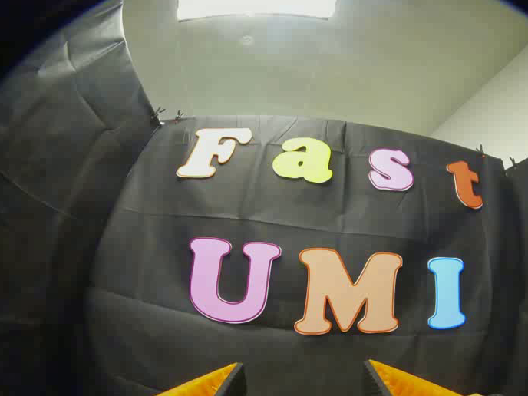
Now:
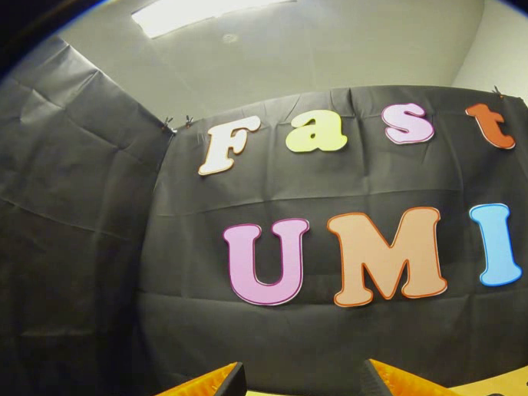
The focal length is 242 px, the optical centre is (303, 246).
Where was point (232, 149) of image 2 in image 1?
[216, 157]
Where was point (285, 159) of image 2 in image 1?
[269, 180]
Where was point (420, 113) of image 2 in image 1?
[405, 162]
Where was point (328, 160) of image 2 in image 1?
[309, 190]
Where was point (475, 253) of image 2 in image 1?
[427, 299]
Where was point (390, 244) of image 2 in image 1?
[354, 282]
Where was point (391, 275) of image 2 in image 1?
[351, 310]
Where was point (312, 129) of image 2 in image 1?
[301, 156]
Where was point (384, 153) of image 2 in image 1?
[363, 194]
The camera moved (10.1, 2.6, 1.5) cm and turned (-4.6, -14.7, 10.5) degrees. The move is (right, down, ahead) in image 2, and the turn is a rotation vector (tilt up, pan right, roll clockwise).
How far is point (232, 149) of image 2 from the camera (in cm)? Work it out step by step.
In image 1: (216, 157)
Lens distortion: too large to triangulate
Estimated depth ~ 92.5 cm
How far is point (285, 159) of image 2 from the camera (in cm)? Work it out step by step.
In image 1: (269, 180)
Lens distortion: too large to triangulate
Estimated depth ~ 83.1 cm
